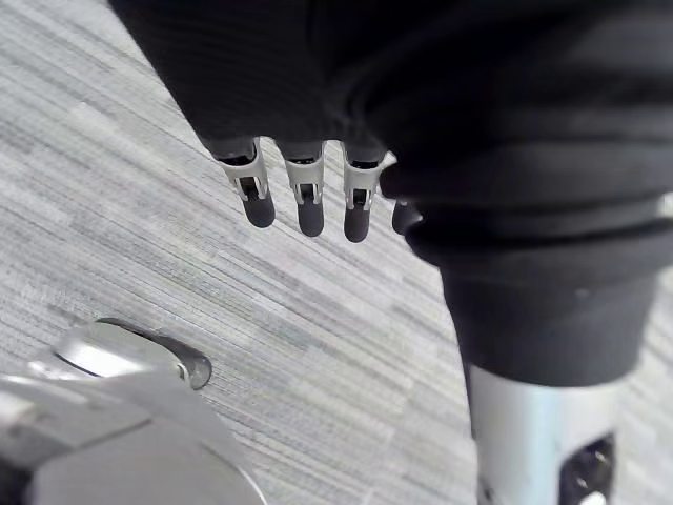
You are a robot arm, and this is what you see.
**Question:** camera to the surface at (130, 230) distance pls
Use cm. Round it.
**Answer:** About 51 centimetres

**Question:** camera to the surface at (389, 277) distance pls
Use cm. Round it.
**Answer:** About 64 centimetres

**Question:** camera to the surface at (237, 168) distance pls
Use cm. Round it.
**Answer:** About 14 centimetres

**Question:** camera to the surface at (207, 85) distance pls
Use cm. Round it.
**Answer:** About 7 centimetres

**Question:** camera to the surface at (280, 208) distance pls
Use cm. Round it.
**Answer:** About 59 centimetres

